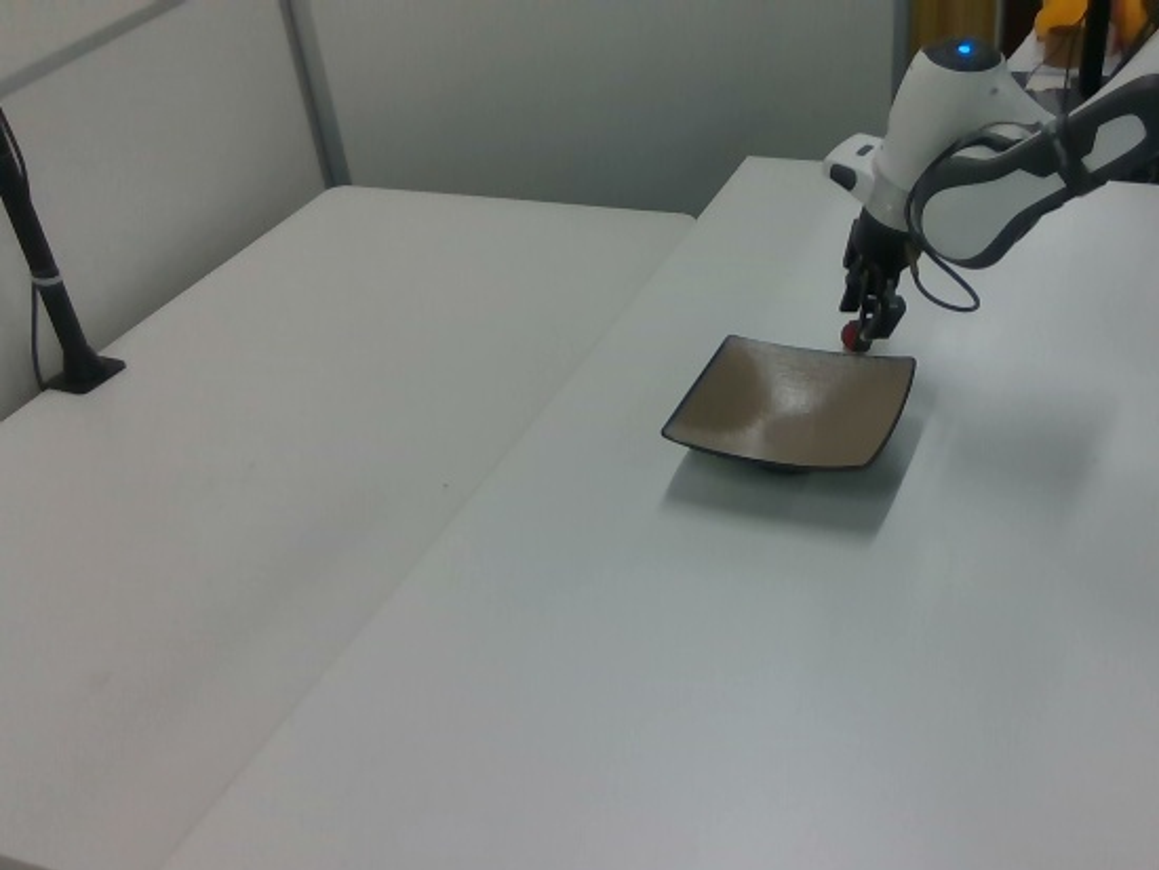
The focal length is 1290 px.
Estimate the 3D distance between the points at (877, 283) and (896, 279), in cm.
2.0
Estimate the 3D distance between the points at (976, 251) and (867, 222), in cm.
19.4
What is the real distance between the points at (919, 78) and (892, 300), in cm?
23.8
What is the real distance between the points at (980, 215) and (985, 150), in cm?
6.8
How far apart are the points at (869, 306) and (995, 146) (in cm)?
26.8
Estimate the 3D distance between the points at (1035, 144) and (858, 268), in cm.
35.7
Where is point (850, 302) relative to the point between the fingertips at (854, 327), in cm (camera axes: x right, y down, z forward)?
-0.4, -3.0, 0.9
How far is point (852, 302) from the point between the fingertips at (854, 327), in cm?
3.1
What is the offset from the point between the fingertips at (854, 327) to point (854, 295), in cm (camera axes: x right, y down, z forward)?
0.0, -3.6, 0.1
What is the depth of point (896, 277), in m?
1.333
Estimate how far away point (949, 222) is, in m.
1.125
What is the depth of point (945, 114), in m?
1.168
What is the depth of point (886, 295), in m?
1.336
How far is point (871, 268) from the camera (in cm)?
135.2
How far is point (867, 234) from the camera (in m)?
1.309
